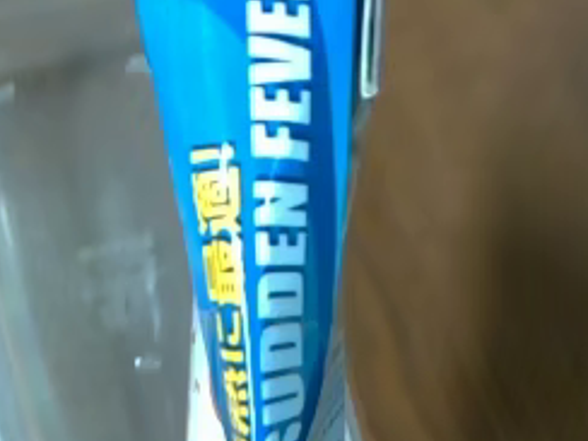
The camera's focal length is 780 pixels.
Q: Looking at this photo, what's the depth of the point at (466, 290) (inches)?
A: 15.4 in
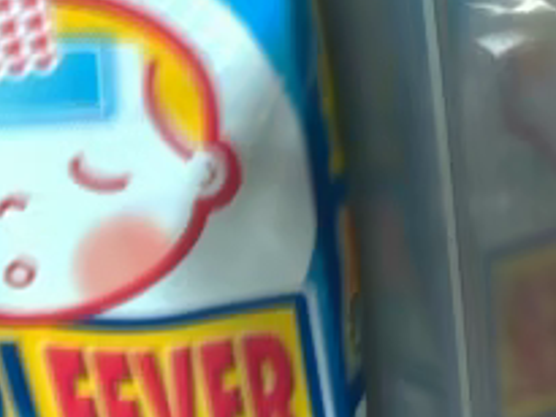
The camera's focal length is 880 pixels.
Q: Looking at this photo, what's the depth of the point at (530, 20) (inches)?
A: 7.1 in
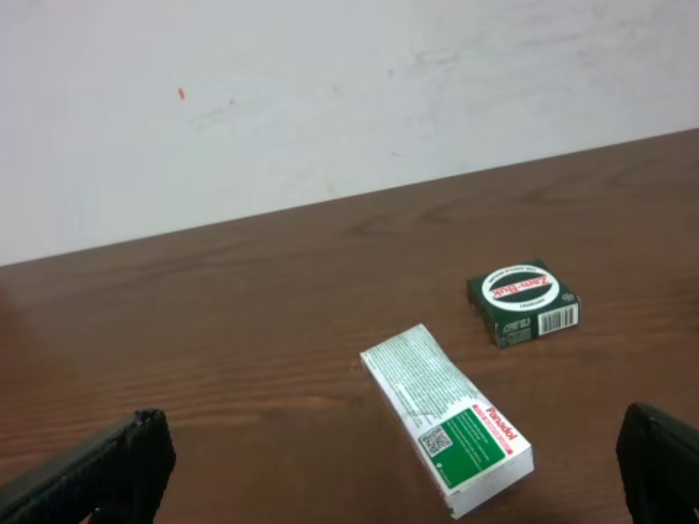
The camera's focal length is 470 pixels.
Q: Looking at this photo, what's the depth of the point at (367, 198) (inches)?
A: 23.8 in
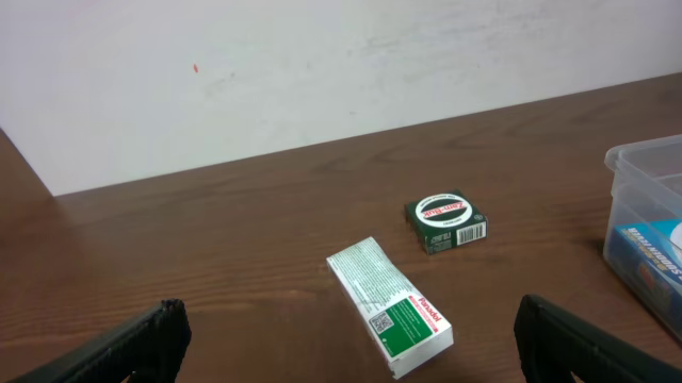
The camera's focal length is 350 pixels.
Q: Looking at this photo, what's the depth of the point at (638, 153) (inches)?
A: 9.9 in
